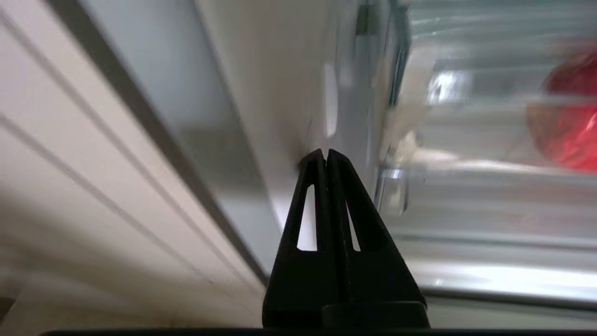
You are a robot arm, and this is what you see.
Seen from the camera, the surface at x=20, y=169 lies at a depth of 20.9 cm.
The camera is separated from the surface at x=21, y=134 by 17.2 cm.
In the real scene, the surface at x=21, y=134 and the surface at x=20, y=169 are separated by 5.4 cm, point to point.
